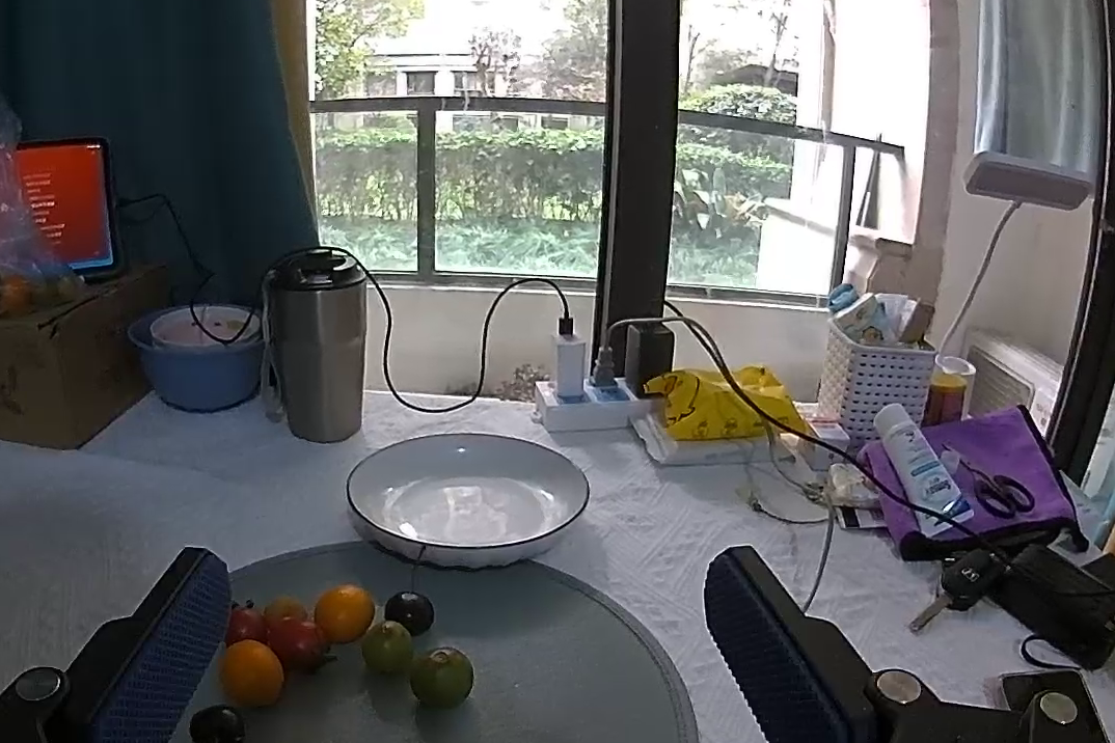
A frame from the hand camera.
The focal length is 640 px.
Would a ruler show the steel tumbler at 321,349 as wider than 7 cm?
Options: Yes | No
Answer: Yes
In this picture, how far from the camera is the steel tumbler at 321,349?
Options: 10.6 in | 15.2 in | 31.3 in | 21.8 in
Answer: 21.8 in
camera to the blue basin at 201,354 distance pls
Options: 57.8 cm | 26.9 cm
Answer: 57.8 cm
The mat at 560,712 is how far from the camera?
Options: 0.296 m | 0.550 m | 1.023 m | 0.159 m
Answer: 0.296 m
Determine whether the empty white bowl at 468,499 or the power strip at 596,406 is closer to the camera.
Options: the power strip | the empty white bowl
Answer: the empty white bowl
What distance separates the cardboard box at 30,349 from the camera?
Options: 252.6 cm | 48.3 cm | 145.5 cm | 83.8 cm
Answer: 48.3 cm
